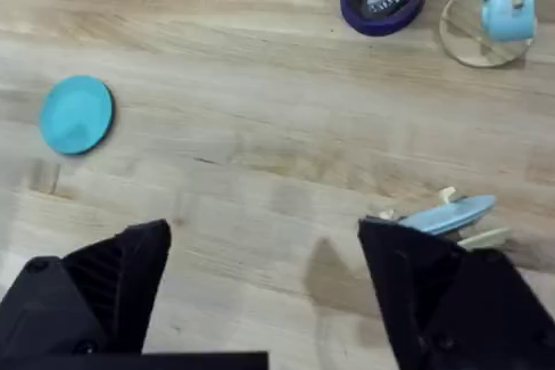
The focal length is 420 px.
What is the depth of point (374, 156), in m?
0.487
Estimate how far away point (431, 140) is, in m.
0.475
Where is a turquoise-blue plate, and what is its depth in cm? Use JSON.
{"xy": [76, 114], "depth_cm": 59.0}
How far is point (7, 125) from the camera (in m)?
0.621
